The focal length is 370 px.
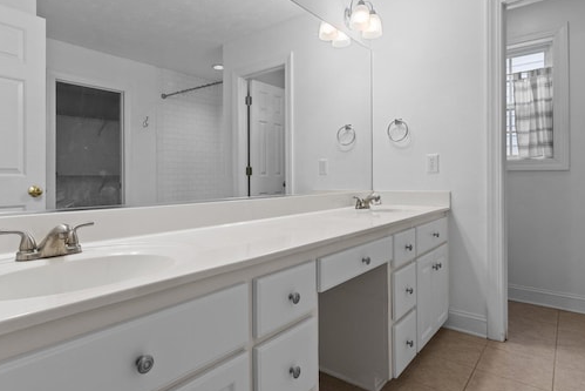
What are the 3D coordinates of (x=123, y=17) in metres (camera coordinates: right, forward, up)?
(-0.57, 1.20, 0.60)

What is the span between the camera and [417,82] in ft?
7.90

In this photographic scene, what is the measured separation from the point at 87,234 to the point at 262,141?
910mm

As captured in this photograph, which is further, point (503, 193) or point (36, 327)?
point (503, 193)

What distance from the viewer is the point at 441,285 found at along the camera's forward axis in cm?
216

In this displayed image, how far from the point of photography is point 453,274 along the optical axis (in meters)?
2.34

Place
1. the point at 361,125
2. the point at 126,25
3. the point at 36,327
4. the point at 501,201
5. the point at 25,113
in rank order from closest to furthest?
the point at 36,327 → the point at 25,113 → the point at 126,25 → the point at 501,201 → the point at 361,125

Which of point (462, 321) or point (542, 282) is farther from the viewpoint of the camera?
point (542, 282)

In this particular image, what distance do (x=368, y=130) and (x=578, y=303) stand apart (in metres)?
1.89

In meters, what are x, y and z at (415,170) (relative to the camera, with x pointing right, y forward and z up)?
(0.82, 2.45, 0.17)

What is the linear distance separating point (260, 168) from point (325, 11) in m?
1.11

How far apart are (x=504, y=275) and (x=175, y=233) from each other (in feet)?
6.28

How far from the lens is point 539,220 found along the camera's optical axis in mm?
2750

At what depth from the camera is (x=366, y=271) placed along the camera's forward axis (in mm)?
1524

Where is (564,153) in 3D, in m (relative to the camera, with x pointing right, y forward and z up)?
(1.93, 2.61, 0.30)

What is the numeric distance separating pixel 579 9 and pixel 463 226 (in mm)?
1755

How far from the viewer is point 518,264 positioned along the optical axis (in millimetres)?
2858

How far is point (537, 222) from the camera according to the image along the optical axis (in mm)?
2758

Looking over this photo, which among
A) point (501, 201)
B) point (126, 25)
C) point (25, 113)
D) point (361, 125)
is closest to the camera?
point (25, 113)

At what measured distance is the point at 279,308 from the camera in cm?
100

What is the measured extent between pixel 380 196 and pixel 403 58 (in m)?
0.95

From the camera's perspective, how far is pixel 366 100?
257 centimetres

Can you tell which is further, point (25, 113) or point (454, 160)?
point (454, 160)
